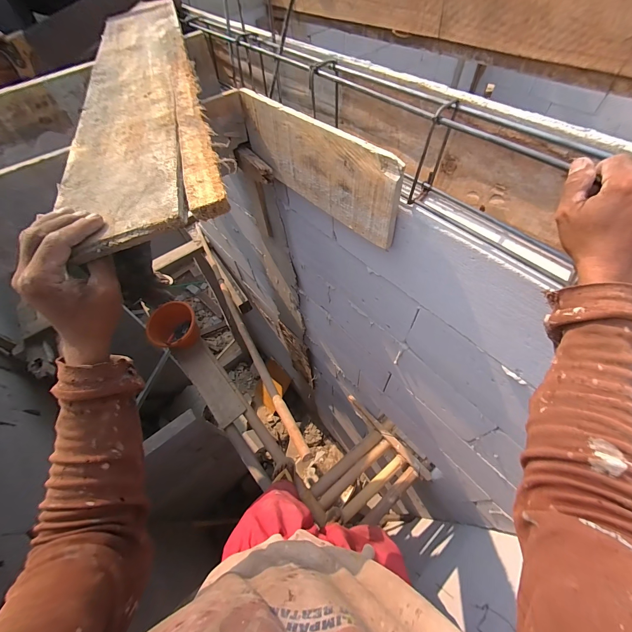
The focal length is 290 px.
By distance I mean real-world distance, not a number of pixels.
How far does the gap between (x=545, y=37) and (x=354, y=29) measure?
787 millimetres

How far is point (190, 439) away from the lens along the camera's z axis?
66.36 inches

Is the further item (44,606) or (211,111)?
(211,111)

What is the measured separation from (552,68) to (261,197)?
37.73 inches

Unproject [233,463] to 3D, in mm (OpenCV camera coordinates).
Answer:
(-642, 1145, 2233)

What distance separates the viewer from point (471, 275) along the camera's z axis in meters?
0.49

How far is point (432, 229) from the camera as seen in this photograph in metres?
0.49

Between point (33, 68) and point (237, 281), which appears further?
point (237, 281)

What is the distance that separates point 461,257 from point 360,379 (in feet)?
2.88

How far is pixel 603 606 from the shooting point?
0.19 metres

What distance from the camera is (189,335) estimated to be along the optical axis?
145.6 cm

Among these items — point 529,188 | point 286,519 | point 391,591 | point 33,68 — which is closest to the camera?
point 391,591

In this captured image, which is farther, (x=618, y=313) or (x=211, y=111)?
(x=211, y=111)

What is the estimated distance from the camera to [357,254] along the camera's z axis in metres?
0.71

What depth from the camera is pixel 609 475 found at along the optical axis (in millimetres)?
244

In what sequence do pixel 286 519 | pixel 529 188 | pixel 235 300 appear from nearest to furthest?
pixel 529 188, pixel 286 519, pixel 235 300

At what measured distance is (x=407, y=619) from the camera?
30.8cm

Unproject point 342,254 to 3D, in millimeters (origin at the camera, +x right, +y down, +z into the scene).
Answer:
(72, -166, 776)

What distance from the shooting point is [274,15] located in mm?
1477

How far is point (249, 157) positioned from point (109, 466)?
0.73 m

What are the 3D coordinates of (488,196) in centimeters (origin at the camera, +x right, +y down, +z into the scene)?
(28.2, -19.4, 47.0)

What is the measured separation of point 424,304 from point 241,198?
827 mm

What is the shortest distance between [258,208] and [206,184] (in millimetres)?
784
